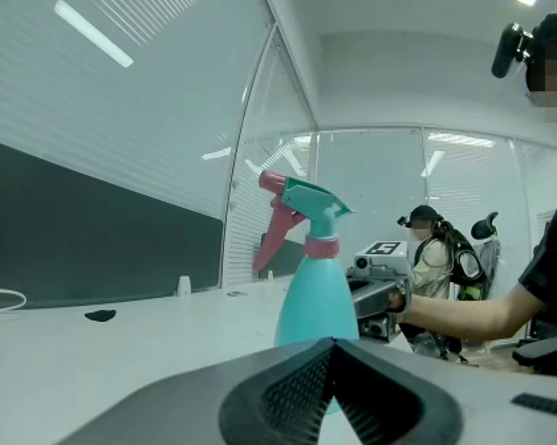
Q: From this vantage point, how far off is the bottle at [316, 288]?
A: 13.7 centimetres
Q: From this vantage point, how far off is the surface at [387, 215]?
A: 172.6 centimetres
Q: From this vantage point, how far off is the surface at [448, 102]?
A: 157.9 centimetres
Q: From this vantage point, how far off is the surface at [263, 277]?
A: 105.9 centimetres
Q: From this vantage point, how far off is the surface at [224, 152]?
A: 82.6 centimetres
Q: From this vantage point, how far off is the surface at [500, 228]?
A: 125.2 centimetres
